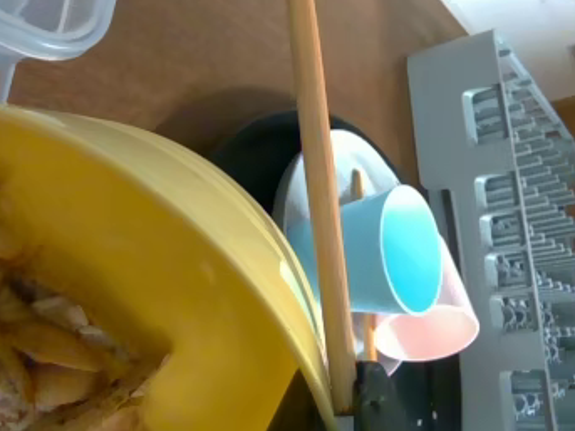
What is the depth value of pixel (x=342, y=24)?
50 cm
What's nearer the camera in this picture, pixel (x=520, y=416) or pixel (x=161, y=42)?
pixel (x=161, y=42)
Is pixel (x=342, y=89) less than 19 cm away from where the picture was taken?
nope
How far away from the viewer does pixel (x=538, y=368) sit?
47 cm
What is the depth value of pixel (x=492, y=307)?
51 cm
